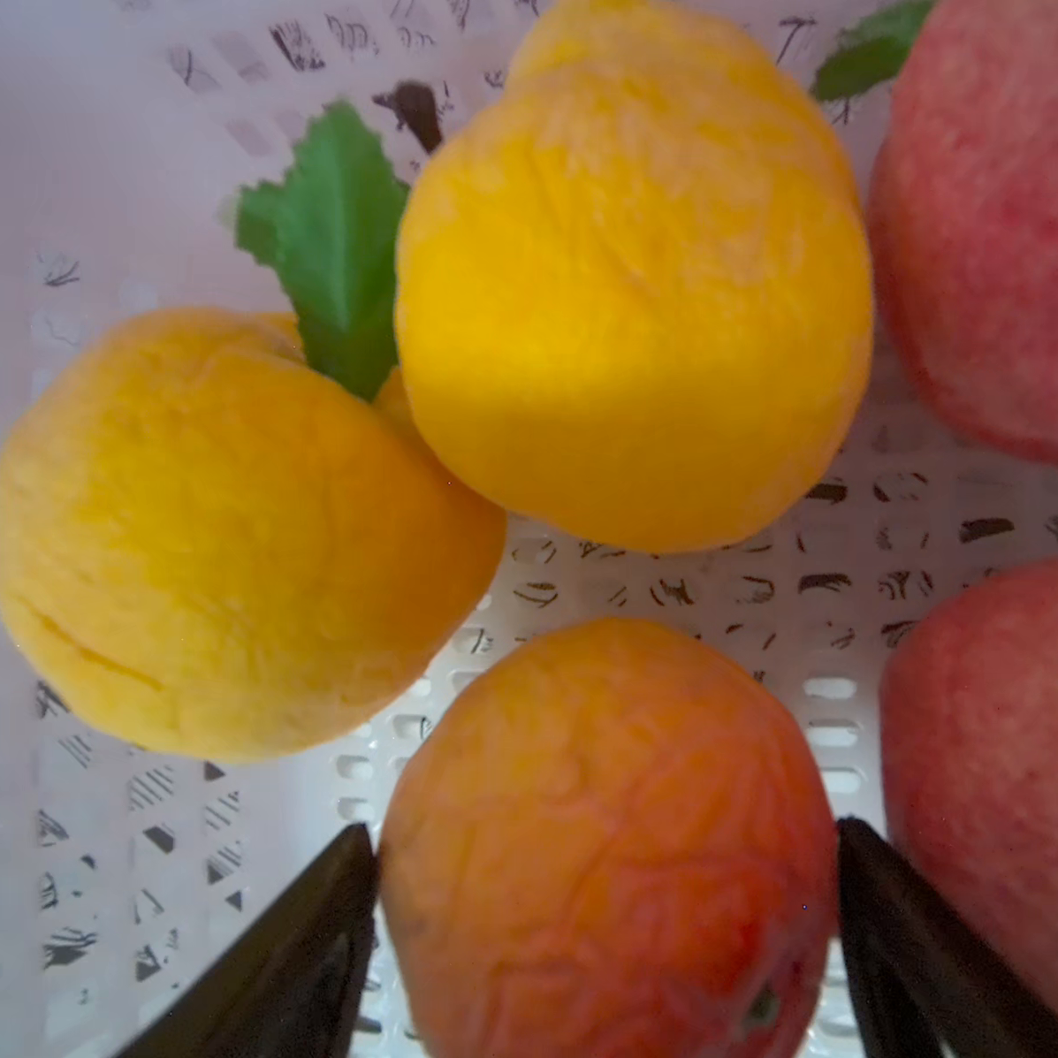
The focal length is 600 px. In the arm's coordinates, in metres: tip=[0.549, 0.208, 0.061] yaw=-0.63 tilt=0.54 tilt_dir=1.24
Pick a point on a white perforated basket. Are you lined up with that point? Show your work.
White perforated basket: pixel (13, 874)
Going straight down, the gripper lands at: (607, 861)
Error right in the image ≈ -0.100 m
Error up in the image ≈ -0.005 m
Image right, in the arm's axes = (cos(yaw), sin(yaw)) = (cos(-0.63), sin(-0.63)) = (0.808, -0.589)
Image up, in the arm's axes = (-sin(yaw), cos(yaw)) = (0.589, 0.808)
Move = error right × image right + error up × image up = -0.100 × (0.808, -0.589) + (-0.005) × (0.589, 0.808) = (-0.084, 0.055) m
Goal = tip + move = (0.549, 0.208) + (-0.084, 0.055) = (0.465, 0.263) m
Length of the move = √((-0.084)² + 0.055²) = 0.100 m
Lined up (within 0.02 m)? 0.100 ≥ 0.02, so no
